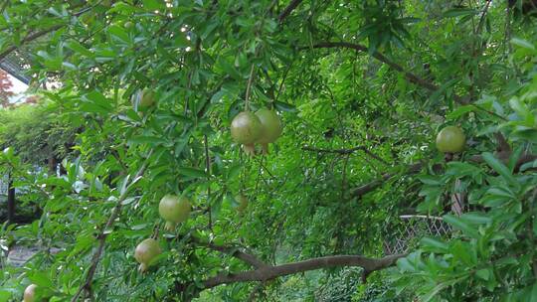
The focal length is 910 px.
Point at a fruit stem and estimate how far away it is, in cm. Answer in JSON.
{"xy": [249, 87], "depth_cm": 191.1}
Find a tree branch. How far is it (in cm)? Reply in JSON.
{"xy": [297, 268], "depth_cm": 269.4}
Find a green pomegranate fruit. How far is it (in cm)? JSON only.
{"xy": [268, 128], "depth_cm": 194.6}
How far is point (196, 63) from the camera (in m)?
2.048
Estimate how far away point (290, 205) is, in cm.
323.1
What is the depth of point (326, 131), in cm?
344.7
